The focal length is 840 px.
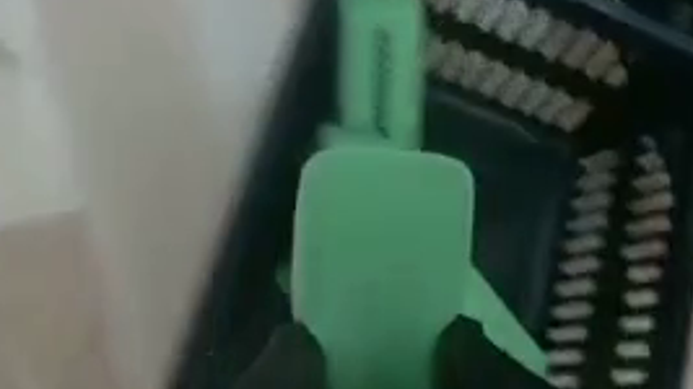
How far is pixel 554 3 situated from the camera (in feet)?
0.773

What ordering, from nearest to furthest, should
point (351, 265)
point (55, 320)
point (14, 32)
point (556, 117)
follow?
point (351, 265), point (55, 320), point (14, 32), point (556, 117)

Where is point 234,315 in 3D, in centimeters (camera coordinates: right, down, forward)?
(-2.7, 2.9, 20.2)

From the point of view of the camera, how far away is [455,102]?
26.6cm

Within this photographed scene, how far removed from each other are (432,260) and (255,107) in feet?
0.518

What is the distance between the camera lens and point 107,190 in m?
0.227

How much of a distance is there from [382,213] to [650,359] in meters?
0.136

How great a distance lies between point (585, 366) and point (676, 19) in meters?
0.117

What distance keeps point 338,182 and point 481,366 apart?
26mm

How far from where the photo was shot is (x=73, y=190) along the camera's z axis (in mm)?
225

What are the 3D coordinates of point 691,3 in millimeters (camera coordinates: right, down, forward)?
(106, -59, 265)

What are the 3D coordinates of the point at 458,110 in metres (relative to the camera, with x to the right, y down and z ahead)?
(0.035, -0.026, 0.266)

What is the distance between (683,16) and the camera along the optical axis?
10.50 inches

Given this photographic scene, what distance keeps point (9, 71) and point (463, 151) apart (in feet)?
0.443

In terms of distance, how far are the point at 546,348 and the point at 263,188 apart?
3.83 inches

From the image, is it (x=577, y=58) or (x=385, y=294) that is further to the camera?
(x=577, y=58)

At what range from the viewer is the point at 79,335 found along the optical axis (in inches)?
8.40

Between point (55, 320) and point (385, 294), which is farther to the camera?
point (55, 320)

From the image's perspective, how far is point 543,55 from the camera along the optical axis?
25.1cm

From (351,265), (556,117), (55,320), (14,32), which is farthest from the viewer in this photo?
(556,117)

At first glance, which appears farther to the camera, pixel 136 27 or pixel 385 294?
pixel 136 27

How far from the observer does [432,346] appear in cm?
9.8

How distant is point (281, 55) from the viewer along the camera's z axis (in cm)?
25.6
